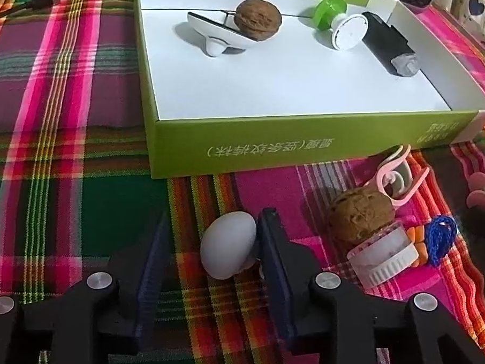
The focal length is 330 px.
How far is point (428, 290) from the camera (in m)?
0.121
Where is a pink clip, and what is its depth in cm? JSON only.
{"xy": [394, 180], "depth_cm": 15.1}
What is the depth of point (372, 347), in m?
0.050
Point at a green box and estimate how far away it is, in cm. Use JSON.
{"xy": [293, 100], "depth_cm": 18.7}
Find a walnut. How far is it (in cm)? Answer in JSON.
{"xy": [258, 17], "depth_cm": 20.4}
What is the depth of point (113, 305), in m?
0.072
